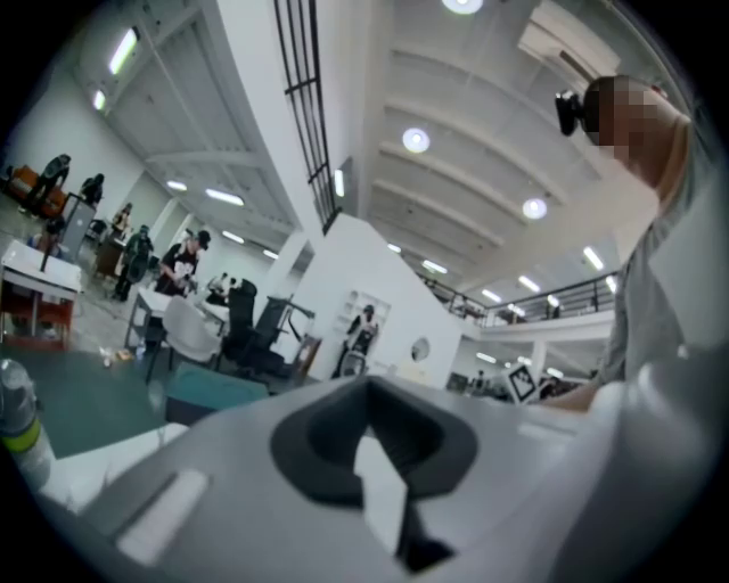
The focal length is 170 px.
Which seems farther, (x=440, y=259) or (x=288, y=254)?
(x=440, y=259)

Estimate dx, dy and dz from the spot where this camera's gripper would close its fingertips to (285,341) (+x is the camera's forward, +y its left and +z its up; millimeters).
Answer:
(2123, 1138, -640)

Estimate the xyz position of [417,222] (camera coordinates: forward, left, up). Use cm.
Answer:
(666.5, -212.8, 286.6)

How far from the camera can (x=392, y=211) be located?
6.683 metres

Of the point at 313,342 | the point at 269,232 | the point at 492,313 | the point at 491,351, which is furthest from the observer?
the point at 491,351

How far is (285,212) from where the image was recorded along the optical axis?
10.254ft

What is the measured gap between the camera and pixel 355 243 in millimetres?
4037

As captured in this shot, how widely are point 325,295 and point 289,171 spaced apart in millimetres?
2419

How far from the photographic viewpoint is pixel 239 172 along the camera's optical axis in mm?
2221

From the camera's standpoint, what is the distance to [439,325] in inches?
148.81

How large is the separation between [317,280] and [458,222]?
17.463ft

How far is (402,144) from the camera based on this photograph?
4129 mm

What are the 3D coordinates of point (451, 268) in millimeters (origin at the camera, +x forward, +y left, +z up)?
(8415, -4485, 1239)

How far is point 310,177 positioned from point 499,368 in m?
9.605

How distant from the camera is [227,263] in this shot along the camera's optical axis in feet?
16.753

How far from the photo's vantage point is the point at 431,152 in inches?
157.87

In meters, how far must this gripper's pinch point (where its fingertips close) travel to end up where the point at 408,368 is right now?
3.786

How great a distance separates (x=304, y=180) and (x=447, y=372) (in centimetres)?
469.5

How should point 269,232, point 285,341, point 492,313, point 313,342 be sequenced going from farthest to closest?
1. point 492,313
2. point 269,232
3. point 313,342
4. point 285,341

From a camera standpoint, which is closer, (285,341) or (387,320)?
(285,341)

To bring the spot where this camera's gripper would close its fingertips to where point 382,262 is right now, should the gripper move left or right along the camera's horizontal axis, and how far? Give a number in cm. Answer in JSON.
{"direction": "right", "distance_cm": 37.1}

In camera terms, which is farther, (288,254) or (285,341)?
(288,254)

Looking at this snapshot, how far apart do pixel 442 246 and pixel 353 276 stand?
5.442m

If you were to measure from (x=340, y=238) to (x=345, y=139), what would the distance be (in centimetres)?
231.7

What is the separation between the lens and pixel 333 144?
278.2cm

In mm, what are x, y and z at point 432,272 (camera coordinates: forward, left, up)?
(8716, -3504, 1009)

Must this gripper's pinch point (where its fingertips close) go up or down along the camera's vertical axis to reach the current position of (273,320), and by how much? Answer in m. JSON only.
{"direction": "down", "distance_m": 0.353}
